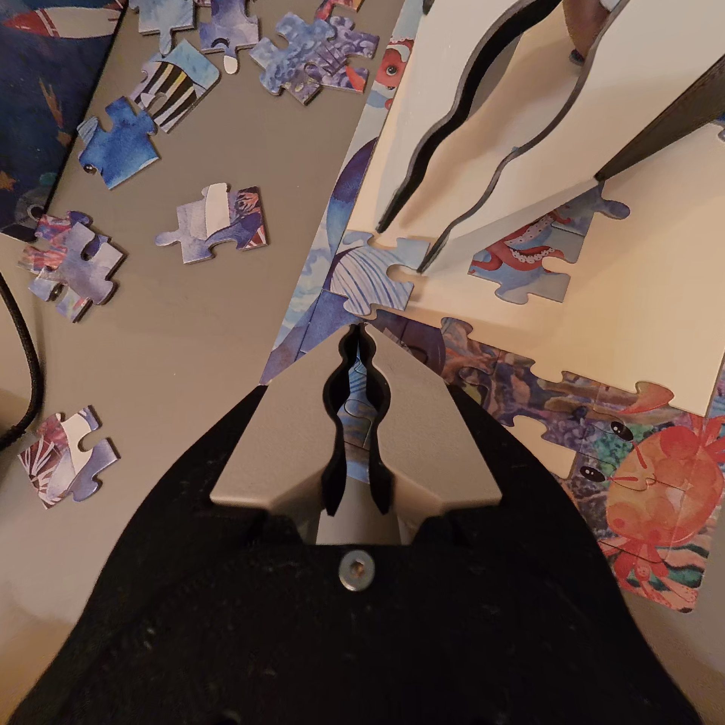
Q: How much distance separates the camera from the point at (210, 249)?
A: 0.166 m.
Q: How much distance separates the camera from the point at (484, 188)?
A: 0.156 m.
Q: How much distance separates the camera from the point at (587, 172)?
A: 0.089 m.
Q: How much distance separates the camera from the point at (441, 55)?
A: 0.092 m.
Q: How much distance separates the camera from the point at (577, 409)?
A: 0.144 m.
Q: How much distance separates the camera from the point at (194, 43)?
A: 0.178 m.
